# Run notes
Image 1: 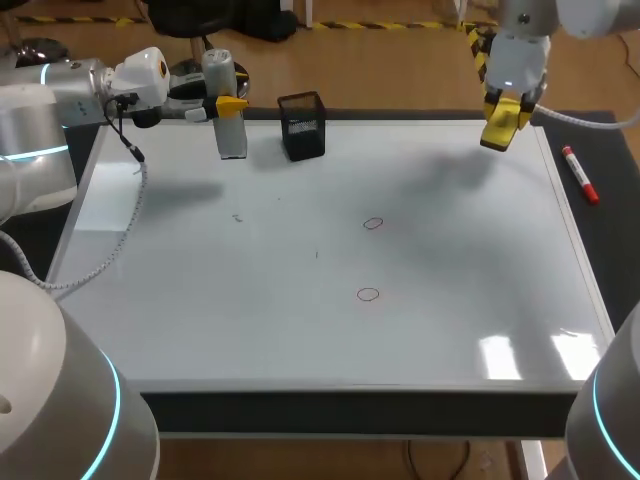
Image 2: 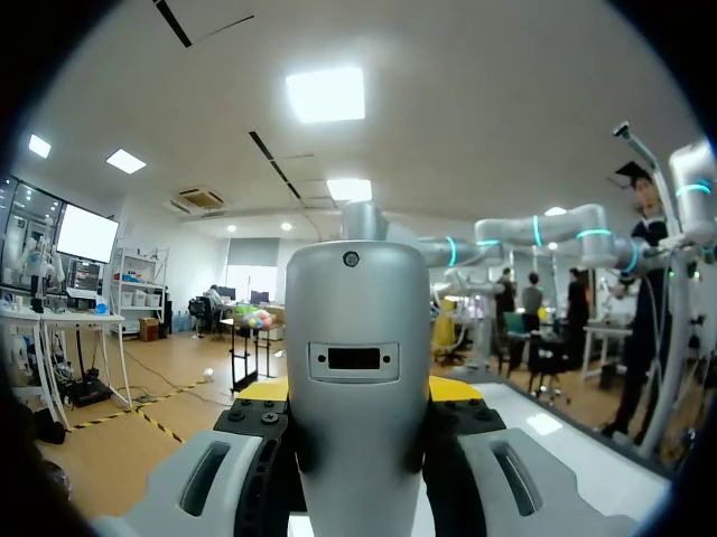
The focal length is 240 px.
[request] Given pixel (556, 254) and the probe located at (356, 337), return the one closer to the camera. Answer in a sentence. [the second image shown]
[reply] That would be the probe located at (356, 337).
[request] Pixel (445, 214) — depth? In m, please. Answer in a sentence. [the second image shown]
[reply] The camera is 3.93 m from pixel (445, 214).
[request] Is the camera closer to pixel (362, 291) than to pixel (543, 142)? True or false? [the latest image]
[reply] True
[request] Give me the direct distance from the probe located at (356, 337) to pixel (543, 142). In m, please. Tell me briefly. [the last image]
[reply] Somewhere around 2.83 m.
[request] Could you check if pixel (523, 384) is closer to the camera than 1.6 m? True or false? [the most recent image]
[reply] False
